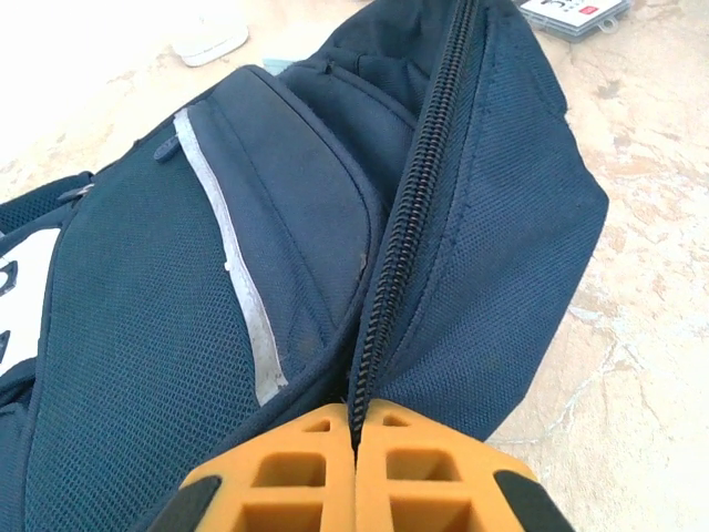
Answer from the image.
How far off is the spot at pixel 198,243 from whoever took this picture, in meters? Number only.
0.172

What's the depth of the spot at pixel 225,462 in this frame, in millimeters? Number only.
67

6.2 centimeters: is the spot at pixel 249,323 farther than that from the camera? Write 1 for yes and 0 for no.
1

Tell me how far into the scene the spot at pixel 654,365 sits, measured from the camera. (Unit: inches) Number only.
7.4

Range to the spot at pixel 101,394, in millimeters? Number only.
153

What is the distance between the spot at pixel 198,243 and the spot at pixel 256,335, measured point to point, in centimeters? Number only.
5.9

